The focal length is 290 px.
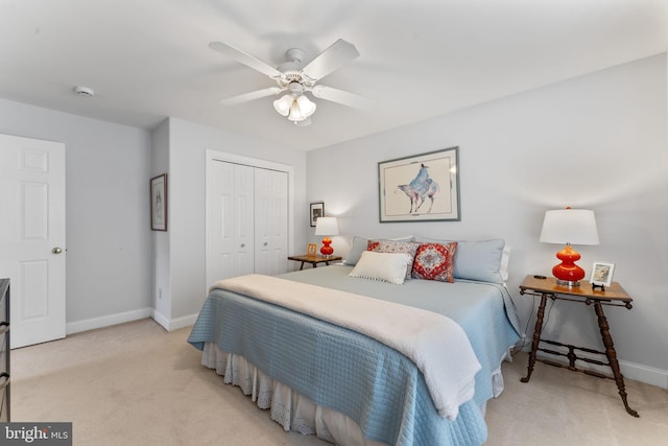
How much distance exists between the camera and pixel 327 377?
1507 millimetres

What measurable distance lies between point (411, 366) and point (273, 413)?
3.32ft

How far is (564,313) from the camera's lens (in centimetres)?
247

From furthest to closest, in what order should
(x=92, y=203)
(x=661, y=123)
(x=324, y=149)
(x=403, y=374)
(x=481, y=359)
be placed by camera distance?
(x=324, y=149) > (x=92, y=203) > (x=661, y=123) > (x=481, y=359) > (x=403, y=374)

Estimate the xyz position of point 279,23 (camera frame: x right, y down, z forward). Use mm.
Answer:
(-320, -1164, 1709)

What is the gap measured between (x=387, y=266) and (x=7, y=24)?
296cm

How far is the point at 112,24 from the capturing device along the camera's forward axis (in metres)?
1.73

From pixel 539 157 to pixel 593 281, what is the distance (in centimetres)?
110

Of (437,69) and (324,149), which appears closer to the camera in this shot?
(437,69)

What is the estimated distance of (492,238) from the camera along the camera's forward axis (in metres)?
2.85

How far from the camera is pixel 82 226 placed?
3.26 metres

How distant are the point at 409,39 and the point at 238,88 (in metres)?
1.46

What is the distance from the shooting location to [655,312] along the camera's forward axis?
211cm

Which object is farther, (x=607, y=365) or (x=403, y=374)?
(x=607, y=365)

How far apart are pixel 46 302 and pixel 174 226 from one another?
1378mm

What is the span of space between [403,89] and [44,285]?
394cm

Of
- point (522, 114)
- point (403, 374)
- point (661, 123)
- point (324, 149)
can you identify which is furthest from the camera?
point (324, 149)

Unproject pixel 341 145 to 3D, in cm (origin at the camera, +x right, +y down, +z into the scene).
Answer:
(11, -110, 419)

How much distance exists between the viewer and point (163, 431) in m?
1.67

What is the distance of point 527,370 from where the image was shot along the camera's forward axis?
7.50 feet

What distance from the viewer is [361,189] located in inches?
156

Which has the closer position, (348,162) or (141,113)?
(141,113)

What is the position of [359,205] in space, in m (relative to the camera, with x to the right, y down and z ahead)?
(0.35, -0.24, 3.98)
